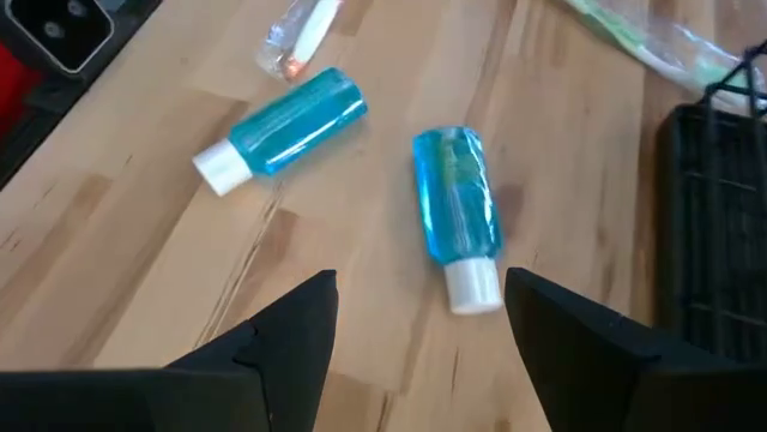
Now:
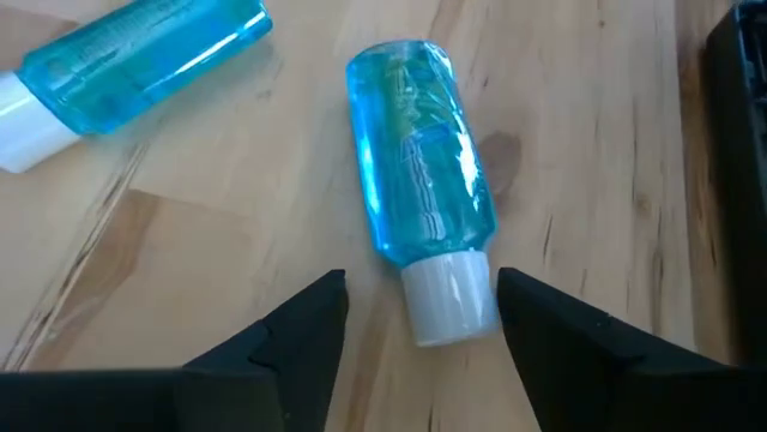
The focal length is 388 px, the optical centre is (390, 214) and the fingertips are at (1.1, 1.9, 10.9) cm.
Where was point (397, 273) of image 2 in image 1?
[441, 268]
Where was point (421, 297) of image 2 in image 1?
[455, 282]
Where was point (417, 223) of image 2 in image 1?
[454, 239]
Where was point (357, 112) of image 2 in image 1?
[420, 168]
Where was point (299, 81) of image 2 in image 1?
[381, 144]
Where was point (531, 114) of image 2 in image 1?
[532, 174]
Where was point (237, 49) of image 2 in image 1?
[344, 124]
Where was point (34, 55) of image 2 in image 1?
[237, 128]
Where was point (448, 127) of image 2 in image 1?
[476, 183]
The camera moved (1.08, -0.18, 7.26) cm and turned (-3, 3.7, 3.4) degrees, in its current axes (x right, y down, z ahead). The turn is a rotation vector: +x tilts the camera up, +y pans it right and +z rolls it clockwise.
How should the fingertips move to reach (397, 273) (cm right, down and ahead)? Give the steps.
In image 1: (441, 268)
Lens distortion: small
Without the rotation = (441, 268) rotated by (3, -3.7, -3.4) degrees = (418, 245)
Disparity in y = 245 - 273 = -28 px
Pixels from centre = 245 - 214 = 31 px
Depth = (focal length · move down - pixels from centre · move ahead) / disparity = (388 · (-0.18) - 31 · 7.26) / (-28) = (-69.84 - 225.06) / (-28) = -294.9 / (-28) = 10.5 cm
Right of the camera = (x - centre x) · depth / focal length = (397 - 390) · 10.5 / 388 = 0.2 cm
Down from the camera = (y - centre y) · depth / focal length = (273 - 214) · 10.5 / 388 = 1.6 cm
Offset = (right, down, depth) - fingertips = (0.2, 1.6, 10.5) - (1.1, 1.9, 10.9) = (-0.9, -0.3, -0.4) cm
Between the fingers? yes
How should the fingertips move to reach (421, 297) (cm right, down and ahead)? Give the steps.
In image 1: (455, 282)
Lens distortion: small
Without the rotation = (455, 282) rotated by (3, -3.7, -3.4) degrees = (432, 258)
Disparity in y = 258 - 297 = -39 px
Pixels from centre = 258 - 214 = 44 px
Depth = (focal length · move down - pixels from centre · move ahead) / disparity = (388 · (-0.18) - 44 · 7.26) / (-39) = (-69.84 - 319.44) / (-39) = -389.28 / (-39) = 10.0 cm
Right of the camera = (x - centre x) · depth / focal length = (421 - 390) · 10.0 / 388 = 0.8 cm
Down from the camera = (y - centre y) · depth / focal length = (297 - 214) · 10.0 / 388 = 2.1 cm
Offset = (right, down, depth) - fingertips = (0.8, 2.1, 10.0) - (1.1, 1.9, 10.9) = (-0.3, 0.2, -0.9) cm
Between the fingers? yes
